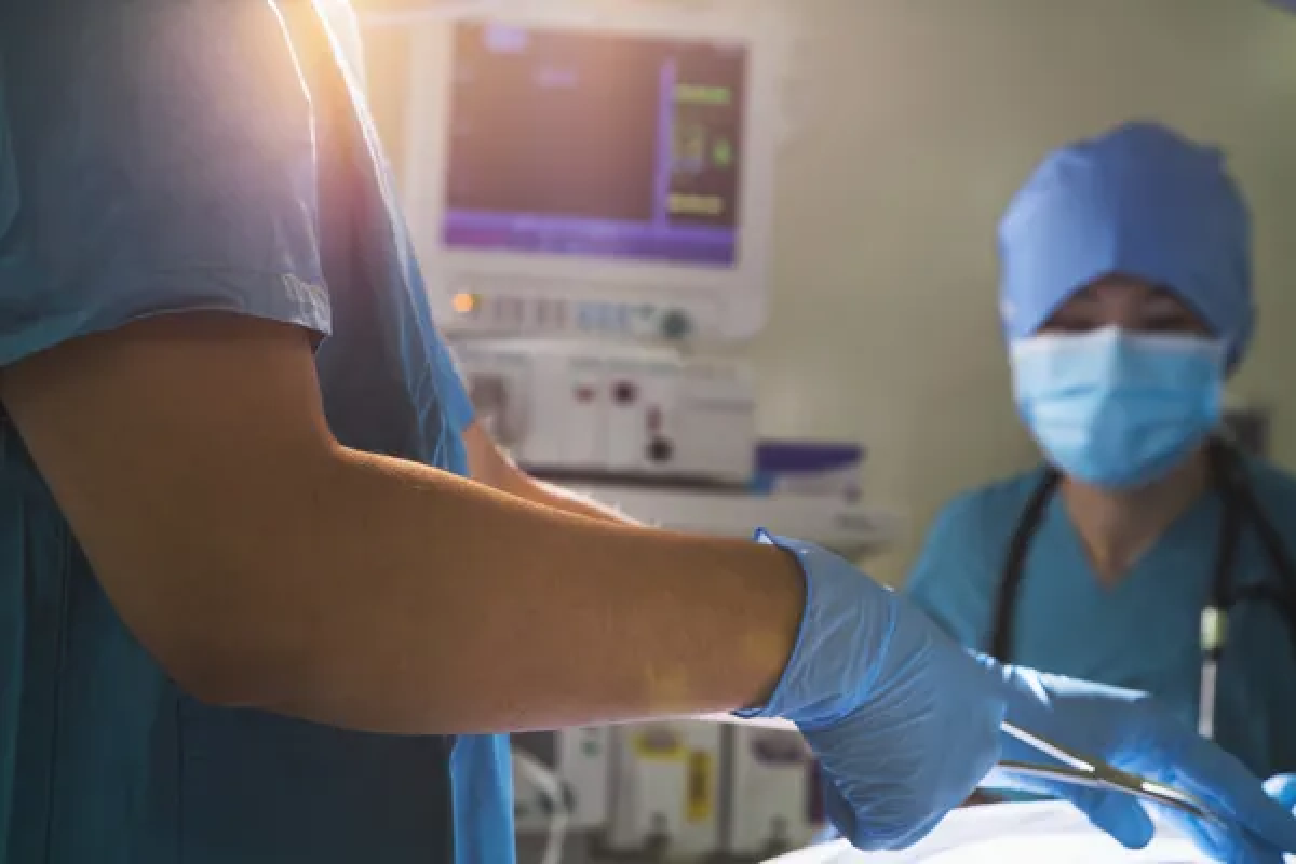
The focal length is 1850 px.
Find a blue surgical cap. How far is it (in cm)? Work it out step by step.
Location: (1130, 230)
Endpoints: (1001, 227), (1249, 232)
Span in pixels = sqrt((1249 - 1001)^2 + (232 - 227)^2) = 248 px
Real span: about 19.3 cm
Depth = focal length * real span / span in pixels = 1850 * 19.3 / 248 = 144.0 cm
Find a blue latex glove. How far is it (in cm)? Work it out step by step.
Location: (884, 705)
Endpoints: (811, 545), (936, 824)
Span in pixels = sqrt((936 - 811)^2 + (824 - 545)^2) = 306 px
Real span: about 13.5 cm
Depth = focal length * real span / span in pixels = 1850 * 13.5 / 306 = 81.6 cm
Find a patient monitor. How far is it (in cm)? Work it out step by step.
Location: (590, 178)
Endpoints: (409, 139), (767, 217)
Span in pixels = sqrt((767 - 409)^2 + (217 - 139)^2) = 366 px
Real span: about 32.9 cm
Depth = focal length * real span / span in pixels = 1850 * 32.9 / 366 = 166.3 cm
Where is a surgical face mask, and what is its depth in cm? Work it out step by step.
Location: (1117, 400)
Endpoints: (1016, 398), (1221, 402)
Span in pixels = sqrt((1221 - 1016)^2 + (402 - 398)^2) = 205 px
Real span: about 15.4 cm
Depth = focal length * real span / span in pixels = 1850 * 15.4 / 205 = 139.0 cm
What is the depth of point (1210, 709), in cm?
128.1
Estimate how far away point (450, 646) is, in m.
0.699
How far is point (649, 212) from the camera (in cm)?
167.1
